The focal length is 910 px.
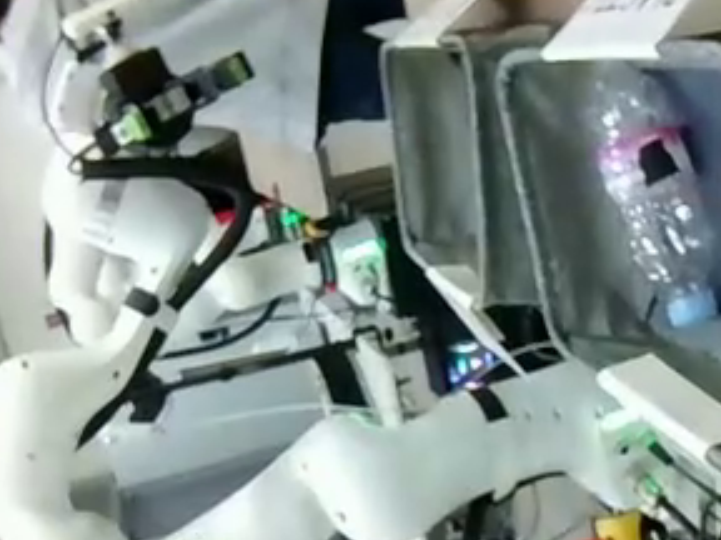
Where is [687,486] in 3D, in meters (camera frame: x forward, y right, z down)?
(0.892, 0.340, 0.224)

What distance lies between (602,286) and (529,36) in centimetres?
20.1

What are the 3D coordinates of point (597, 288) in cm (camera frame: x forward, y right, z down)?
(66.2, 17.5, 1.3)

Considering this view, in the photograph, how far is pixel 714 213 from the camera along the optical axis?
556 mm

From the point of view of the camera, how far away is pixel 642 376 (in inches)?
22.06

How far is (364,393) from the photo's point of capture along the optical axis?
2.322 m

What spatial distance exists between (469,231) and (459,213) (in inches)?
0.83

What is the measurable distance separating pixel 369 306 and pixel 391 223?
237 millimetres

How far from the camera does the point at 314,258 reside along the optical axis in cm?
216.4

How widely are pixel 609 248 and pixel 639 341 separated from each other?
74 mm

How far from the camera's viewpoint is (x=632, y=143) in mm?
558

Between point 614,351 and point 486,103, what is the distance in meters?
0.209

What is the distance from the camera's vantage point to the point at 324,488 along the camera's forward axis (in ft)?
2.879

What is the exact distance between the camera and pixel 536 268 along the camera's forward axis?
28.06 inches

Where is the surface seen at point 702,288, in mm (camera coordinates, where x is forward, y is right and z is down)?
(566, 222, 10)

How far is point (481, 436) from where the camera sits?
3.008 feet

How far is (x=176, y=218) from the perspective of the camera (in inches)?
37.50
